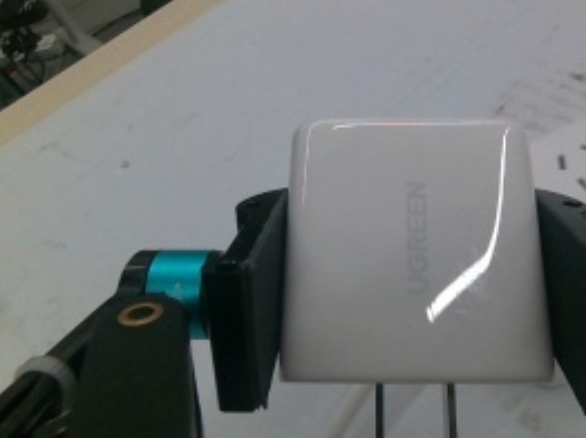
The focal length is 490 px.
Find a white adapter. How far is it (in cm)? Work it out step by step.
Location: (414, 293)
Edge pixels: (287, 251), (540, 251)
Span in pixels = 540 − 287 = 253 px
Actual span ≈ 4.6 cm
Depth = focal length × actual span ÷ span in pixels = 490 × 4.6 ÷ 253 = 8.9 cm
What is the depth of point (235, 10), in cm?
36.5
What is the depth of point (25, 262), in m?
0.261
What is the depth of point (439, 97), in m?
0.276
